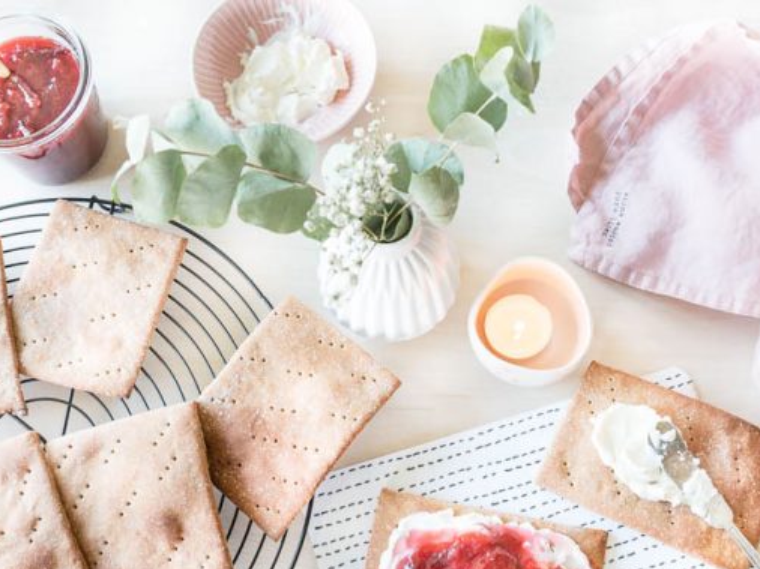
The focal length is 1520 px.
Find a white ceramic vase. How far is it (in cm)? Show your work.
Pixel: (404, 286)
Edges: (356, 332), (449, 239)
Size in pixels = sqrt((449 - 356)**2 + (332 - 239)**2) = 132 px
True size ~ 7.2 cm
Distance from the camera = focal length * true size / size in pixels = 1520 * 7.2 / 132 = 82.9 cm
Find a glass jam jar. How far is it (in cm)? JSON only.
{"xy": [44, 137], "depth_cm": 84.8}
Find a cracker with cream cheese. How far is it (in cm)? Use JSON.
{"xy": [708, 440], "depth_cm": 86.1}
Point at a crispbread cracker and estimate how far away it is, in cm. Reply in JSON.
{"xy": [149, 533], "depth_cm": 82.5}
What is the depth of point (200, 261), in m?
0.90
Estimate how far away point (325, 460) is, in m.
0.84
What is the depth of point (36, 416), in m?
0.88
